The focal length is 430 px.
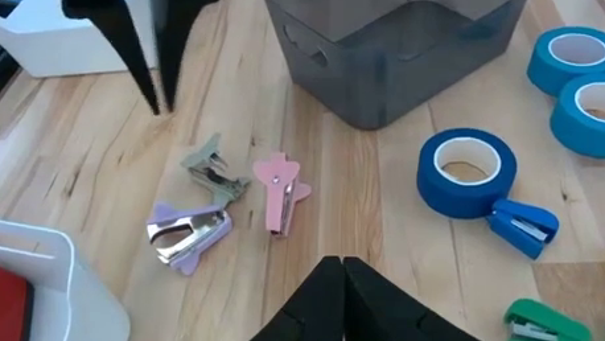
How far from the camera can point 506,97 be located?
351 mm

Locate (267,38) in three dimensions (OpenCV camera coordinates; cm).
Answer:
(-3.7, -13.7, 46.0)

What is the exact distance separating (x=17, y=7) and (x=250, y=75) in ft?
0.943

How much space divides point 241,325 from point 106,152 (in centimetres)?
21.5

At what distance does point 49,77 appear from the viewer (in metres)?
0.476

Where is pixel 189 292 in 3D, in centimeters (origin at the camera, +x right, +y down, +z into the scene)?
(-7.4, 8.0, 27.6)

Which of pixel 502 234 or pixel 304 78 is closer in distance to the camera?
pixel 502 234

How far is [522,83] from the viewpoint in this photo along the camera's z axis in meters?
0.358

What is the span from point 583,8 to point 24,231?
49.5 cm

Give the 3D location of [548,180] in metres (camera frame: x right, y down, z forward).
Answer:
(0.170, 0.007, 0.292)

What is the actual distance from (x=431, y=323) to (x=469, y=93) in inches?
12.92

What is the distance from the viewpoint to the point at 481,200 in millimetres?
267

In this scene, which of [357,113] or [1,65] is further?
[1,65]

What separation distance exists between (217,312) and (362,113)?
0.594ft

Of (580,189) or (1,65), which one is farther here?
(1,65)

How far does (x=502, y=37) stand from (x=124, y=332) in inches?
14.53

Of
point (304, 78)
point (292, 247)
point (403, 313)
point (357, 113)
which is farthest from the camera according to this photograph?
point (304, 78)

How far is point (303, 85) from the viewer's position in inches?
15.44

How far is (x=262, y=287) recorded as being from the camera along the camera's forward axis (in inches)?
10.68

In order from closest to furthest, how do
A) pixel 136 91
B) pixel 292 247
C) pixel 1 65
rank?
pixel 292 247 < pixel 136 91 < pixel 1 65

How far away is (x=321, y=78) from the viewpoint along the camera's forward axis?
350mm

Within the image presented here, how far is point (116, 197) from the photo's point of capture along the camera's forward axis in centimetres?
34.2

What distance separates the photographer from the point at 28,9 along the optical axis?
0.492 meters
